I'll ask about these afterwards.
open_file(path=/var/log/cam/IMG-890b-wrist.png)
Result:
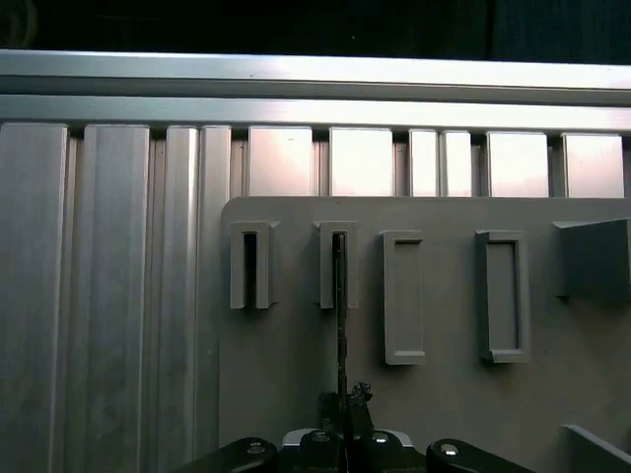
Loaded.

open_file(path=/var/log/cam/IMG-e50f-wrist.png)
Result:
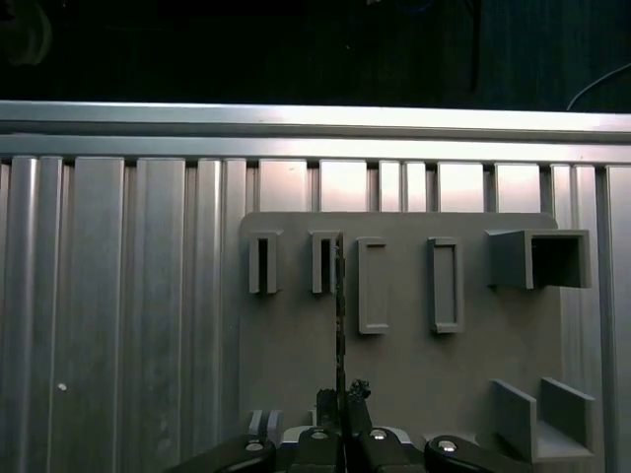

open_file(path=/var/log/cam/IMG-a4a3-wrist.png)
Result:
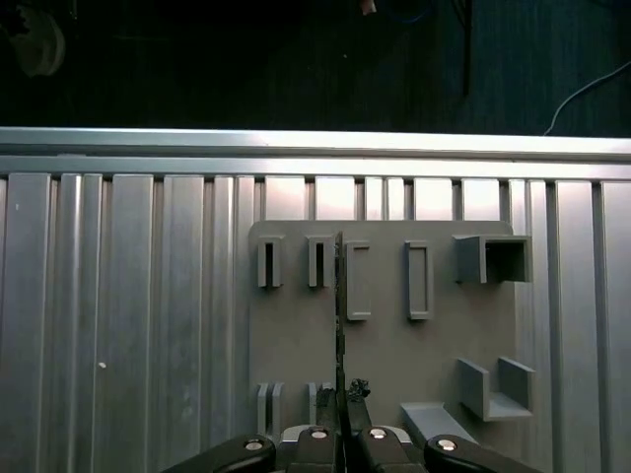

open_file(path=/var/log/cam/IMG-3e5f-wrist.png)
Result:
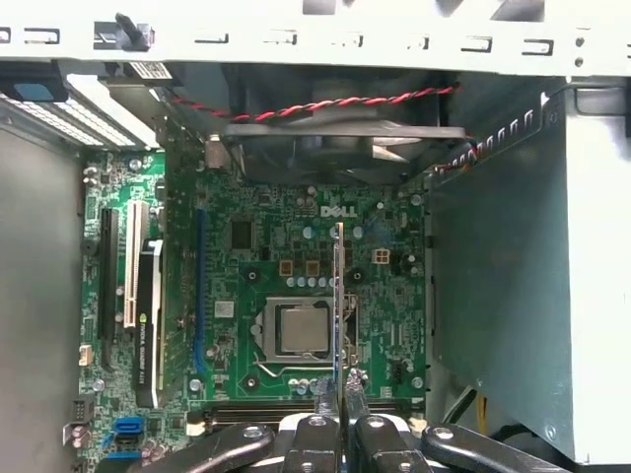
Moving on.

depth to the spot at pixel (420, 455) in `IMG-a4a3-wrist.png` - 0.110 meters
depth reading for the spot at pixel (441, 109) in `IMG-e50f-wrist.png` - 0.263 meters
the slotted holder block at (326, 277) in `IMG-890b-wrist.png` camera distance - 0.169 meters
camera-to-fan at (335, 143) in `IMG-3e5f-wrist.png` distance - 0.168 meters
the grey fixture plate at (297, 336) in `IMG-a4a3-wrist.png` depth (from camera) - 0.297 meters
